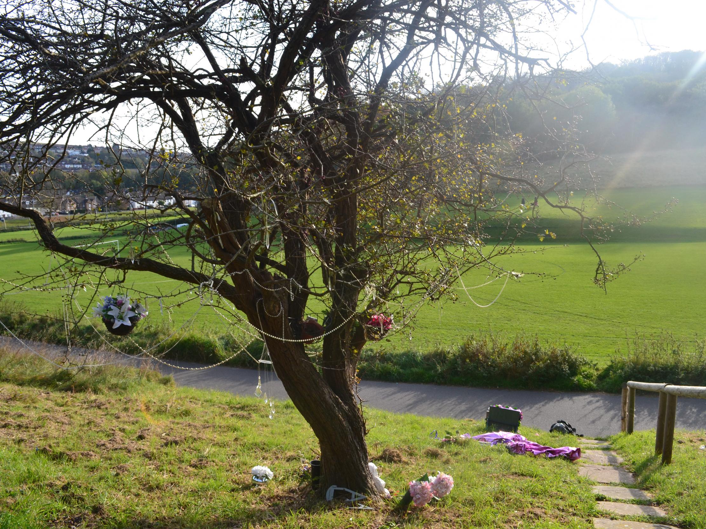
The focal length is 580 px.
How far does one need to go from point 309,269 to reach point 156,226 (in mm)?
3263

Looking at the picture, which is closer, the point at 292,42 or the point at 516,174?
the point at 292,42

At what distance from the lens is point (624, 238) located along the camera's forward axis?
36672 mm

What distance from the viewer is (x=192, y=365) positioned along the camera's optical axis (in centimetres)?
1382

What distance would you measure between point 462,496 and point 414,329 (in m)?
1.49

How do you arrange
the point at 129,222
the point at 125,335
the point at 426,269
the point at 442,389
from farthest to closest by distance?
the point at 442,389 → the point at 125,335 → the point at 426,269 → the point at 129,222

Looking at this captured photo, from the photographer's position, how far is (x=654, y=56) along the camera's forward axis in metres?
5.07

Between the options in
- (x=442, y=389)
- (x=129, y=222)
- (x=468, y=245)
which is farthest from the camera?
(x=442, y=389)

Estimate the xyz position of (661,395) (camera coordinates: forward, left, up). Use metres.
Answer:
(6.25, -3.29, -1.40)

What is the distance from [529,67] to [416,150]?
127 centimetres

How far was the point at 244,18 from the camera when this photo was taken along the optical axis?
4818mm

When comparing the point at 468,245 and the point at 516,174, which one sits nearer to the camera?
the point at 468,245

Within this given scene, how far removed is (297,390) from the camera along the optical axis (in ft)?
15.7

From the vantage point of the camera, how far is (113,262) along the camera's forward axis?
13.5ft

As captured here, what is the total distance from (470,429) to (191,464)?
4.60 m

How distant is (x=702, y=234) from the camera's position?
3726 centimetres

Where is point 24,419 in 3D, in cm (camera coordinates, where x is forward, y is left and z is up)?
(660, 374, -176)

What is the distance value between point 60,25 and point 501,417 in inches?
286

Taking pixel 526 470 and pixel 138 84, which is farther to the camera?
pixel 526 470

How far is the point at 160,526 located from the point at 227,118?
3.09 metres

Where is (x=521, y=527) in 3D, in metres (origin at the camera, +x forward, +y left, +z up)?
(4.21, -1.21, -1.89)

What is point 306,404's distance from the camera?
4.82 meters

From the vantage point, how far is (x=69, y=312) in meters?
17.8
